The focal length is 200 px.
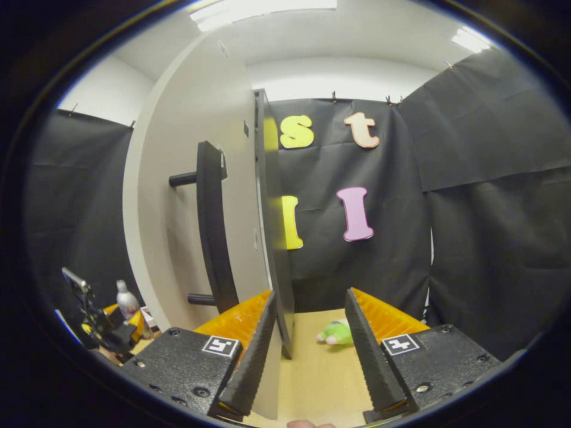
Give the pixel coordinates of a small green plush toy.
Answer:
[335, 333]

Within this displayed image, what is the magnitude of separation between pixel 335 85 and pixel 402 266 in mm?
1333

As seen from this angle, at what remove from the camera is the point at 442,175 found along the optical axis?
0.63m

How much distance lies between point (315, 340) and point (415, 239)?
72.9cm

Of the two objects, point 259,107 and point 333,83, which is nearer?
point 259,107

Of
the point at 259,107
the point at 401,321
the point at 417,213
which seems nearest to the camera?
the point at 401,321

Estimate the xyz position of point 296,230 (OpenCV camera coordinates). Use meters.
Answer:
(0.055, 0.097, 0.961)

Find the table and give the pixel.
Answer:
(318, 380)

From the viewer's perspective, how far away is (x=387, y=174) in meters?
0.85

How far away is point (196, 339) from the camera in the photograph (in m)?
0.06

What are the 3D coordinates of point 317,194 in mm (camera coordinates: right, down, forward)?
(163, -111, 949)

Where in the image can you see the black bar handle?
(213, 226)

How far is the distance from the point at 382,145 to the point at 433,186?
0.36 meters

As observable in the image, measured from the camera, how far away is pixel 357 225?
0.87m

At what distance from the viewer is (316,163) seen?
0.96 meters

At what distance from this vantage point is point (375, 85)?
91.2 cm

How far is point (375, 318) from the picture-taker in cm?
8.9

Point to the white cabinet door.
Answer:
(181, 197)

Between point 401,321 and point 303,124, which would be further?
point 303,124

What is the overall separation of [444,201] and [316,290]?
83.3 cm

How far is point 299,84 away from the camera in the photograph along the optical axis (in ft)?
3.39
